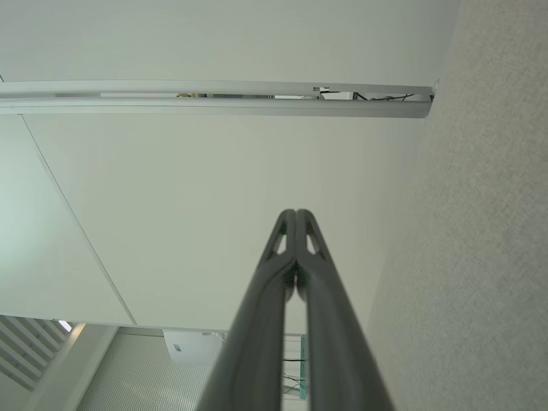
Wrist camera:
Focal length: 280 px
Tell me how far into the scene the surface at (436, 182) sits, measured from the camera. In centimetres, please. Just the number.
29.1

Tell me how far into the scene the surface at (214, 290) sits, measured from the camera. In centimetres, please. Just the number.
112.1

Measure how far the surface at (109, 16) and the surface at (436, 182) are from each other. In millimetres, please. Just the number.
726

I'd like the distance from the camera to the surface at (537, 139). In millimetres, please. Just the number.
152

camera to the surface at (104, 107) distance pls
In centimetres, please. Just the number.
72.2

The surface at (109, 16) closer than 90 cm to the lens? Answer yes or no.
yes

